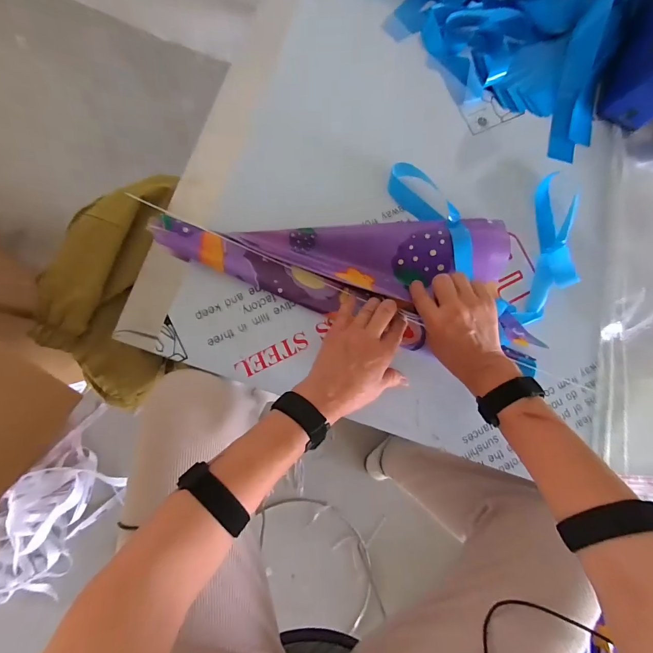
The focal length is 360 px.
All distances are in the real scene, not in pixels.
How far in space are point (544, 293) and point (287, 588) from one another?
2.687 feet

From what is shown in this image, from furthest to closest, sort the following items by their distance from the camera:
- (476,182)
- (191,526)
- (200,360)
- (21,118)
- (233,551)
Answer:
(21,118) > (476,182) > (200,360) > (233,551) > (191,526)

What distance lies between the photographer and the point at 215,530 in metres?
0.293

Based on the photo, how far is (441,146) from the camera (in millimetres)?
520

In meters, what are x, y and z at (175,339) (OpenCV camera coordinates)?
(-0.188, 0.016, 0.443)

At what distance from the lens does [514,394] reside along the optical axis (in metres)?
0.358

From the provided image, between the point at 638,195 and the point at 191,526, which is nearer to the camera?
the point at 191,526

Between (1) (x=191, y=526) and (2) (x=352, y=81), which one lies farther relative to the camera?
(2) (x=352, y=81)

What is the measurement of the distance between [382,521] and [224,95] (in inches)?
35.68

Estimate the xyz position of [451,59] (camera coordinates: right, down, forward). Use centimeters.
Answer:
(17.9, -38.3, 51.6)

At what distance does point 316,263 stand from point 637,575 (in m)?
0.410

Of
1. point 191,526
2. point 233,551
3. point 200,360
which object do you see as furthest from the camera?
point 200,360

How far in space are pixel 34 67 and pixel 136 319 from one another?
1.157 metres

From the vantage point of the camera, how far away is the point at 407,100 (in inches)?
20.41

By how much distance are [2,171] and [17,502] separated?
897 millimetres

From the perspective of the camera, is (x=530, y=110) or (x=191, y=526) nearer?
(x=191, y=526)

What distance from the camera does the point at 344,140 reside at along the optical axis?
51.5cm

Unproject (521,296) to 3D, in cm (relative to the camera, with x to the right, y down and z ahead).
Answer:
(26.8, -4.0, 48.9)

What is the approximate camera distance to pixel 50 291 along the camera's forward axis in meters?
0.491

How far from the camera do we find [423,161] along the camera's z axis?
1.691 ft

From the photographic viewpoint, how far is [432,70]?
52.1 centimetres

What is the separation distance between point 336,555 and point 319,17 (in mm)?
1027

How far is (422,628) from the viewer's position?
1.403ft
